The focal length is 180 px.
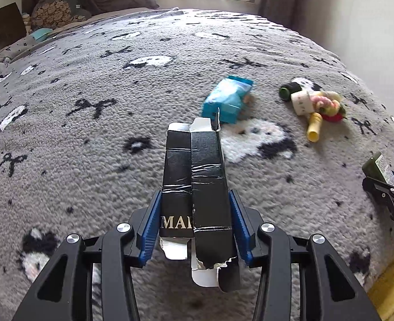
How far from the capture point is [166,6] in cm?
104.5

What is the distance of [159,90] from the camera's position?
23.3 cm

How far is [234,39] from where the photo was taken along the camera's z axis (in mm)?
403

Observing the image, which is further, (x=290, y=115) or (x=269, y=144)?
(x=290, y=115)

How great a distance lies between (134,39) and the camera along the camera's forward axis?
375 millimetres

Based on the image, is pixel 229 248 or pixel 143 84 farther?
pixel 143 84

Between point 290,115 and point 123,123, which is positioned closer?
point 123,123

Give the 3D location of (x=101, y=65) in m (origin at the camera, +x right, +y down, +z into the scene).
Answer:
(-0.200, -0.193, 0.289)

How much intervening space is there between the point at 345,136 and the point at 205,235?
270mm

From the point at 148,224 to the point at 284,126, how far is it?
0.198 meters

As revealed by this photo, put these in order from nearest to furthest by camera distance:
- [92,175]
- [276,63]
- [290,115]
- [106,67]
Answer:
[92,175], [290,115], [106,67], [276,63]

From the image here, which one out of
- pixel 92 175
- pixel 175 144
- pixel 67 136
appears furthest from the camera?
pixel 67 136

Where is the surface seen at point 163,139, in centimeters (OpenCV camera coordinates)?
(-3.4, -2.1, 17.6)

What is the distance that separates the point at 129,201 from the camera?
0.442ft

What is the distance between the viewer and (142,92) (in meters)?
0.228

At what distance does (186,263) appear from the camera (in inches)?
4.32

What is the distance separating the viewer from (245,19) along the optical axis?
75.0cm

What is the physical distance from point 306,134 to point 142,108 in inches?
8.45

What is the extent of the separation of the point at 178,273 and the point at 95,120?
0.192m

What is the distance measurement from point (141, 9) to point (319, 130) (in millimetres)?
1446

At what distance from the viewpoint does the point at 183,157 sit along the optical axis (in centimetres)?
11.3

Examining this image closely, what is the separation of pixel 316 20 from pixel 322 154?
179.4 cm

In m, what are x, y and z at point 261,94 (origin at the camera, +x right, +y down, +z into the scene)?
(0.098, -0.099, 0.241)
